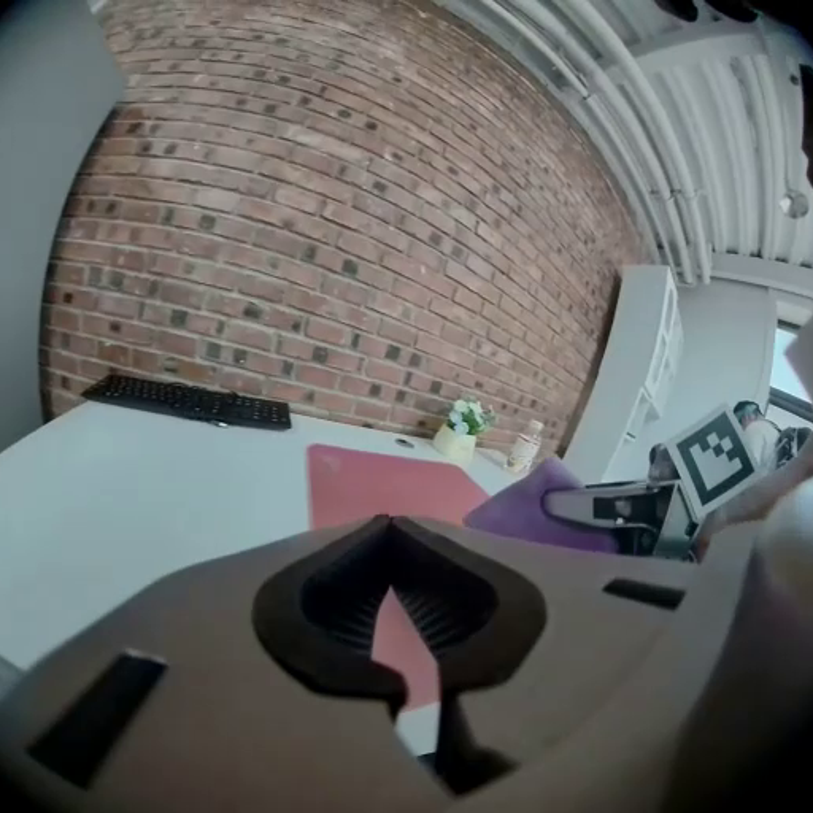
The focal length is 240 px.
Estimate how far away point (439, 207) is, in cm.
57.2
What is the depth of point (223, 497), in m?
0.262
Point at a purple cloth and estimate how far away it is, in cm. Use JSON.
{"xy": [513, 512], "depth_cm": 22.2}
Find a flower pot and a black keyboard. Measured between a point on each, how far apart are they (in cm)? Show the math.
Flower pot: at (458, 446), depth ≈ 67.7 cm
Black keyboard: at (167, 402), depth ≈ 37.0 cm
Difference in the image plane ≈ 64.7 cm
Depth difference = 67.7 - 37.0 = 30.7 cm
Total distance = √(difference in the image plane² + depth difference²) = √(64.7² + 30.7²) = 71.6 cm
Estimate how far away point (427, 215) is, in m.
0.571
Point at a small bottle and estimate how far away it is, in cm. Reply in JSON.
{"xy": [527, 445], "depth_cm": 67.3}
